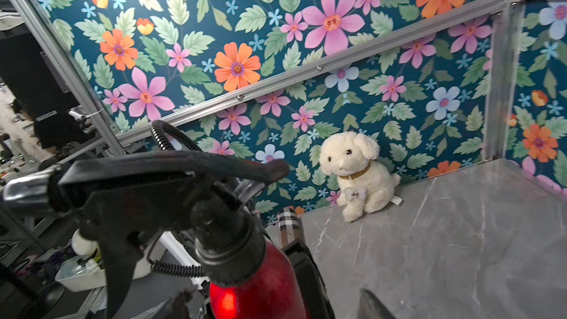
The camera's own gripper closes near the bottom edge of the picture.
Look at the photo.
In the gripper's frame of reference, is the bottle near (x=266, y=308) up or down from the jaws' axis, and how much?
2.5 centimetres down.
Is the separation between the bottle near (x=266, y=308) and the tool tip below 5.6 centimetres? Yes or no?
Yes.
